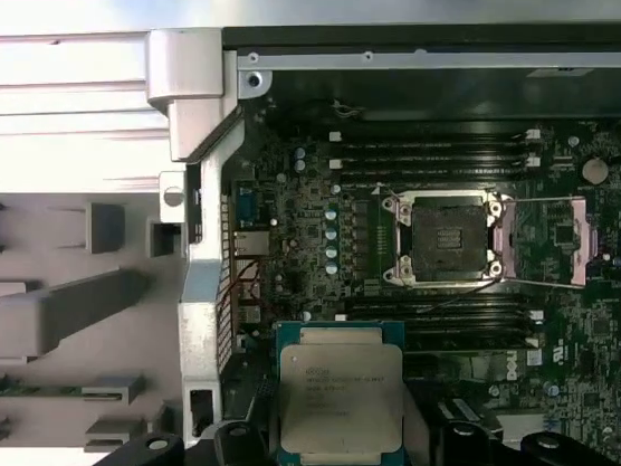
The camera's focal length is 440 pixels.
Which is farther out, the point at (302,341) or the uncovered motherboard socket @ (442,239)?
I think the uncovered motherboard socket @ (442,239).

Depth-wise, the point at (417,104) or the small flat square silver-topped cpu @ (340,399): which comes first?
The nearer one is the small flat square silver-topped cpu @ (340,399).

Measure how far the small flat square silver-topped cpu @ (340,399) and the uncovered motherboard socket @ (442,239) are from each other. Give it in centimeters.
Looks like 21.6 centimeters.

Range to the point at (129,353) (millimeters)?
I'd estimate 360 millimeters.

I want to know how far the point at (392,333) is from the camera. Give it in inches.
It's about 6.3 inches away.

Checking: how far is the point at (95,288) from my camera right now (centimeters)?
Roughly 28.9 centimeters.

